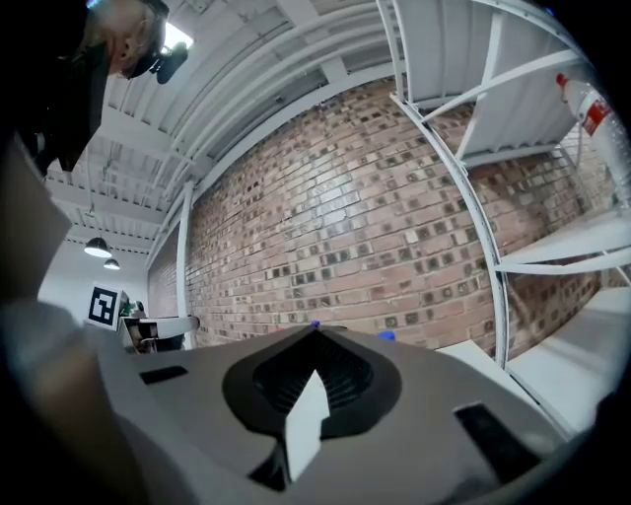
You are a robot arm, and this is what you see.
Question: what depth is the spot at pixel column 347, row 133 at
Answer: 72.4 cm.

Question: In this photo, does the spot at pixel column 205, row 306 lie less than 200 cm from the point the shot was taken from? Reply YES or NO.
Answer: YES.

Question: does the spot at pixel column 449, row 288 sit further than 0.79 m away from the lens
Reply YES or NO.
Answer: NO.

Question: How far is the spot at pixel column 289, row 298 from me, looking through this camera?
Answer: 74.8 cm.

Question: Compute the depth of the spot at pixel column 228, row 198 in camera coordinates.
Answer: 120.8 cm.

